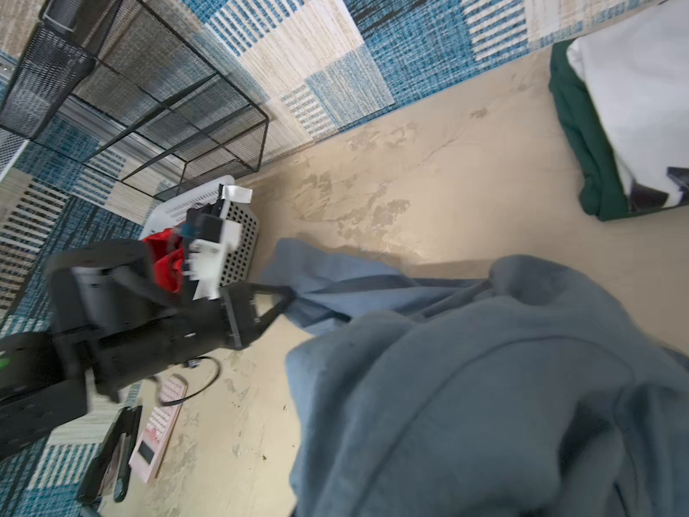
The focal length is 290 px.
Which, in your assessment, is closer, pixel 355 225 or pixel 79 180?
pixel 355 225

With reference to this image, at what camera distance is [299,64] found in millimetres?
500

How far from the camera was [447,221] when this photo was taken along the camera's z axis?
374 millimetres

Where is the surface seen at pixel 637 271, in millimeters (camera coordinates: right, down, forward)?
(259, 10, 248)

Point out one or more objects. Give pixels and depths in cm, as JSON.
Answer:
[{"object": "white t-shirt", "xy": [668, 98], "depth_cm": 24.0}, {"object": "dark green t-shirt", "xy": [579, 129], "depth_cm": 29.3}]

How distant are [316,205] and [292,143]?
0.692ft

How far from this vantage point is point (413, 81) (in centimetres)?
48.8

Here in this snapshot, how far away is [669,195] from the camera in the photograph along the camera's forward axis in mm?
226

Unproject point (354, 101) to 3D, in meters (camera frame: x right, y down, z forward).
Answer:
(0.020, -0.276, 0.542)

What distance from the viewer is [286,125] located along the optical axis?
2.043ft

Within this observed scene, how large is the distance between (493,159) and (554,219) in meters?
0.108

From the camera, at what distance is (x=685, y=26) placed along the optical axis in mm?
248

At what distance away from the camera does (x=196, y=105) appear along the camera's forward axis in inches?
23.72

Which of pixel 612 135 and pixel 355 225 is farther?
pixel 355 225

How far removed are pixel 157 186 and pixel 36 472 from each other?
0.620 meters

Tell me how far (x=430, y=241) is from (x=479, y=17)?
11.77 inches

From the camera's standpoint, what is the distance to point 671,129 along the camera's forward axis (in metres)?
0.233

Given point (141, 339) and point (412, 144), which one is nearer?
point (141, 339)
